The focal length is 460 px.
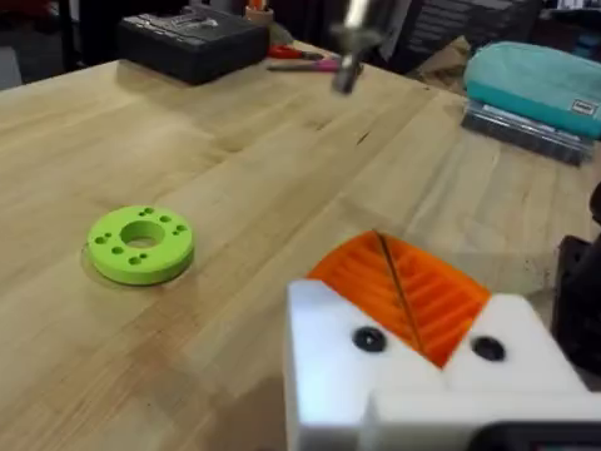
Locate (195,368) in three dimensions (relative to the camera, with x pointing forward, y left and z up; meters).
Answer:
(0.318, 0.074, -0.102)

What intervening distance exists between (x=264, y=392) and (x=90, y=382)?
0.384 feet

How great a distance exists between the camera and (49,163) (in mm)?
479

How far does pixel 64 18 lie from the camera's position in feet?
8.361

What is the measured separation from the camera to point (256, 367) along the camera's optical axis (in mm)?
329

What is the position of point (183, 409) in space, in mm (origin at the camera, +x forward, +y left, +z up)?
(293, 77, -120)

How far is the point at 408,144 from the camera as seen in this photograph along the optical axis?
27.27 inches

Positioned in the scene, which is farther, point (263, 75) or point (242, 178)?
point (263, 75)

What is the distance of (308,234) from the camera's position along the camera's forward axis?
0.468m

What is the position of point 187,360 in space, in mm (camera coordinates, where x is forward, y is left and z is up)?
(322, 81, -97)

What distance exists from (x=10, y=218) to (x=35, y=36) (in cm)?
331.4

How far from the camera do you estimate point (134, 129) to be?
1.874 feet

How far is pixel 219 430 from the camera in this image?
287 mm

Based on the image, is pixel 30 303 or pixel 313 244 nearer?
pixel 30 303

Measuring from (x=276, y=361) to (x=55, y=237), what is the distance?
0.226 metres

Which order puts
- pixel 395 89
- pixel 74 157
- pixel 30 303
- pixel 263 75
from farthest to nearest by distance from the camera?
pixel 395 89 → pixel 263 75 → pixel 74 157 → pixel 30 303

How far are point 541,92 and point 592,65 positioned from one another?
0.087 metres

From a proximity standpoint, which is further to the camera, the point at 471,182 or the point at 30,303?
the point at 471,182

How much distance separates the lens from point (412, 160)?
0.649 meters

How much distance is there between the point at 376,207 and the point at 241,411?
302mm

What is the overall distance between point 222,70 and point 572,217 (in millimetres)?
558

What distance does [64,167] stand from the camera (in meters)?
0.478

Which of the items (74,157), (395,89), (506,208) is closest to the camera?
(74,157)
